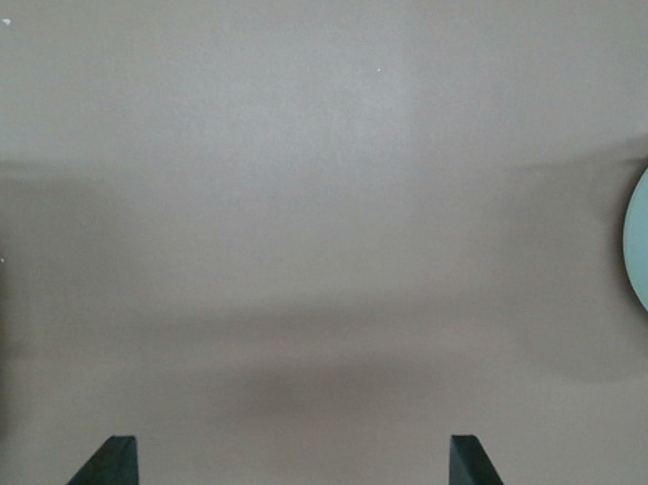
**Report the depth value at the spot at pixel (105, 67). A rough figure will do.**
542 mm

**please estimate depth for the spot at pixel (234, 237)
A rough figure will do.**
559 mm

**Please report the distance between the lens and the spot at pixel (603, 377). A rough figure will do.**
577 mm

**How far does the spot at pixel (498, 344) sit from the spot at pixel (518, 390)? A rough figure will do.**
57 mm

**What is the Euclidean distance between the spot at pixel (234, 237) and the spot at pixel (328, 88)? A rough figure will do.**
183 mm

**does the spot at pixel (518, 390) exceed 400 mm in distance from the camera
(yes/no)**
yes

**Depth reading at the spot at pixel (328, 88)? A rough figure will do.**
546 mm

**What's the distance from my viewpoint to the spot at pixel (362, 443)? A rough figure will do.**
581 mm

